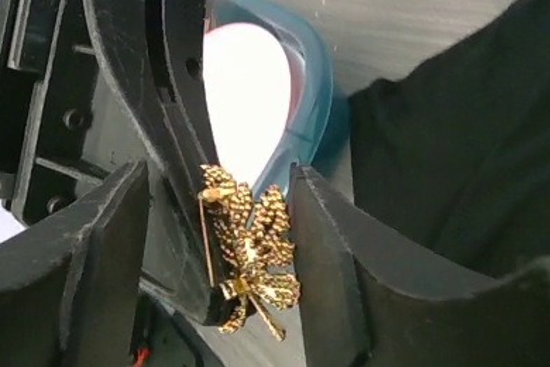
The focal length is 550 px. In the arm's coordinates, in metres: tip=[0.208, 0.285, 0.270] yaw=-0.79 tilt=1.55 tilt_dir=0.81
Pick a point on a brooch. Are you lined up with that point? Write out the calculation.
Brooch: at (248, 253)
Where the gripper would land, going straight down: (217, 180)
Gap right in the picture: about 0.006 m
Gap up in the picture: about -0.021 m
Picture right, in the arm's axes = (cos(yaw), sin(yaw)) = (cos(-0.79), sin(-0.79)) = (0.704, -0.710)
Picture up, in the arm's axes = (-sin(yaw), cos(yaw)) = (0.710, 0.704)
Move = gap right * picture right + gap up * picture up = 0.006 * (0.704, -0.710) + (-0.021) * (0.710, 0.704) = (-0.011, -0.019) m
New position = tip + move = (0.208, 0.285) + (-0.011, -0.019) = (0.197, 0.266) m
Length of the move = sqrt((-0.011)^2 + (-0.019)^2) = 0.022 m
Lined up (within 0.02 m)? 0.022 >= 0.02, so no
